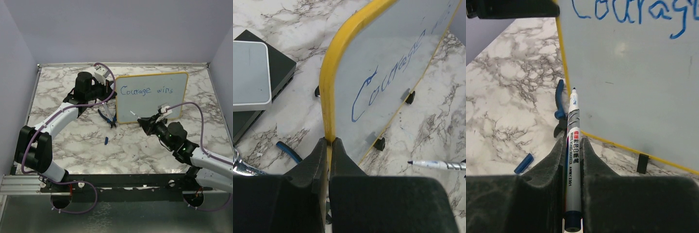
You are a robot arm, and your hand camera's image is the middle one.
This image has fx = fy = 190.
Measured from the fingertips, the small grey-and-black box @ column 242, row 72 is 8 inches away.
